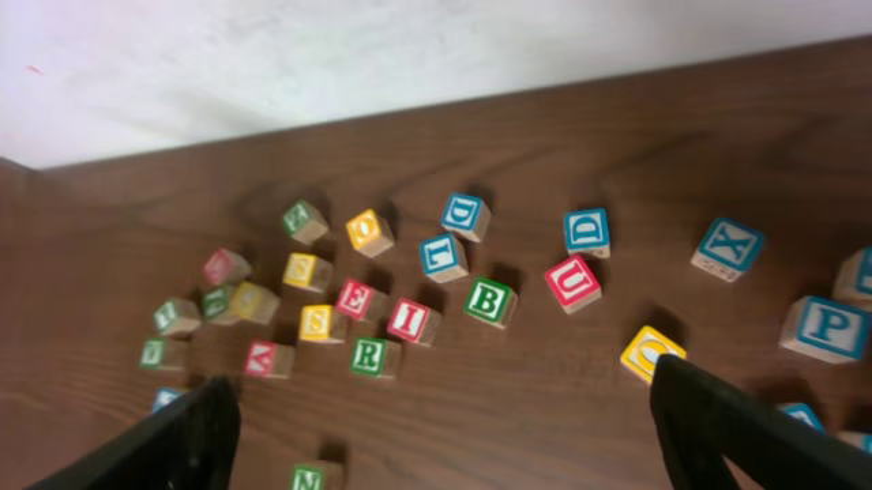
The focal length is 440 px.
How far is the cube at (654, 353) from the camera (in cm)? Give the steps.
Real span ≈ 3.2 cm
Opposite edges: (638, 376), (667, 337)
Span in the image = √((667 - 638)² + (376 - 337)²) = 49 px
Depth = focal length × real span / span in the image = 440 × 3.2 / 49 = 28.7 cm
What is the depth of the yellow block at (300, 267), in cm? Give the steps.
Real span ≈ 3.2 cm
Opposite edges: (296, 286), (304, 253)
Span in the image = √((304 - 296)² + (286 - 253)²) = 34 px
Depth = focal length × real span / span in the image = 440 × 3.2 / 34 = 41.4 cm
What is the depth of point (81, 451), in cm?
49.8
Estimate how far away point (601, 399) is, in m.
0.318
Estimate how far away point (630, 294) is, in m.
0.333
